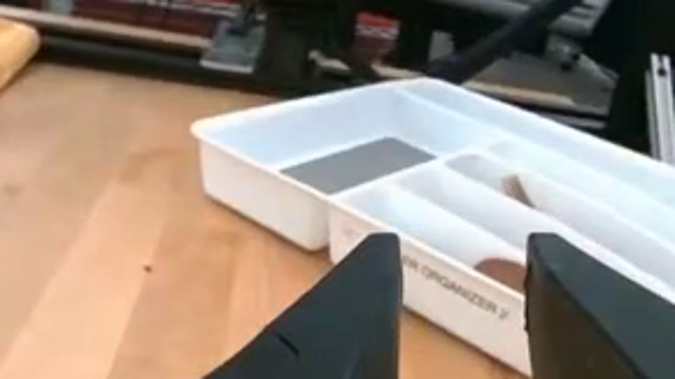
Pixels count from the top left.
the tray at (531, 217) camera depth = 49.5 cm
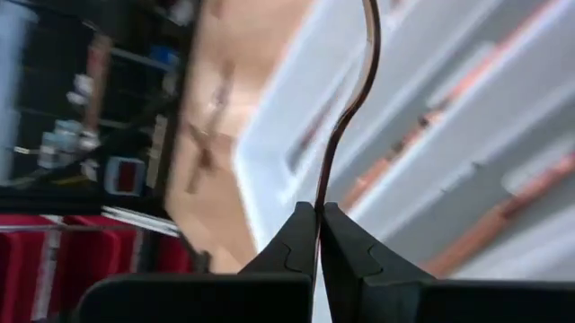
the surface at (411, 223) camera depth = 16.8 cm
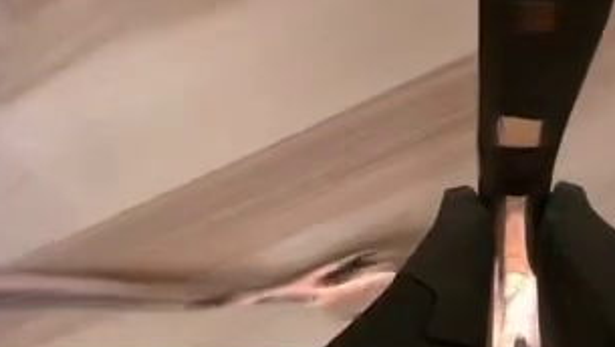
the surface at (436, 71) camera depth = 14.4 cm
